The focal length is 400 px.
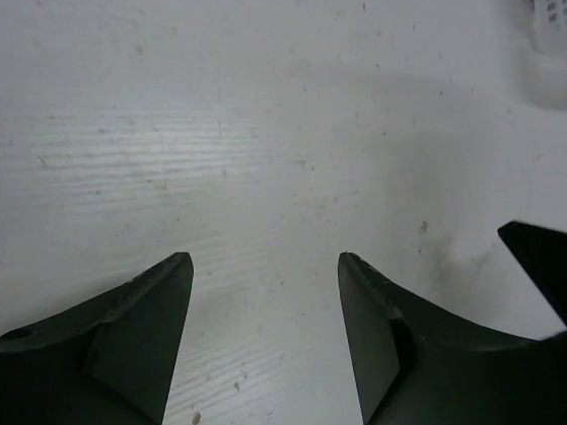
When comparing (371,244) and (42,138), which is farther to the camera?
(371,244)

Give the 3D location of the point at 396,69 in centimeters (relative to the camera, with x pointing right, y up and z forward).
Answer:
(8.3, 10.5, 29.3)

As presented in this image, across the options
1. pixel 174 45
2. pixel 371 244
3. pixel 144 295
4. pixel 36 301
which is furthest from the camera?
pixel 371 244

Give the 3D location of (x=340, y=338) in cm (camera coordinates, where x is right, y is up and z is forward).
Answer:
(3.6, -7.9, 24.7)

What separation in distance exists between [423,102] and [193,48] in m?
0.19

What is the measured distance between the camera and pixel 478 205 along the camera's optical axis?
1.127ft

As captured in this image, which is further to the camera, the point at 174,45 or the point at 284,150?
the point at 284,150

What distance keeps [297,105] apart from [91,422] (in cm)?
20.2

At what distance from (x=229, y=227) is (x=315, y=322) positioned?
0.08 m

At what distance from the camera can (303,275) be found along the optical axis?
0.23 meters

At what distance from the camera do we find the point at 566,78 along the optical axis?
18.21 inches

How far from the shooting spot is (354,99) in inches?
10.52

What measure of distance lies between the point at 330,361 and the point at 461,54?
279 mm

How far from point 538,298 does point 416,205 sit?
0.20m

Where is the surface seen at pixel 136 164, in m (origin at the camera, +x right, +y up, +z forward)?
(-0.069, 0.022, 0.184)

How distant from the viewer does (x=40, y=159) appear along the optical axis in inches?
6.37

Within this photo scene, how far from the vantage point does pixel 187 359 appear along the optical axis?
191 millimetres

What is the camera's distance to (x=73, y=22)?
0.17m

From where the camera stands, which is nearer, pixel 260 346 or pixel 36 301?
pixel 36 301

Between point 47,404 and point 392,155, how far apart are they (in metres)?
0.26

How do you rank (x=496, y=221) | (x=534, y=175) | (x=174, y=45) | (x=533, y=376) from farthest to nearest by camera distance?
(x=534, y=175)
(x=496, y=221)
(x=174, y=45)
(x=533, y=376)

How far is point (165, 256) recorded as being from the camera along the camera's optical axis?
0.19m

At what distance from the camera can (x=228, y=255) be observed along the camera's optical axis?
0.21 metres
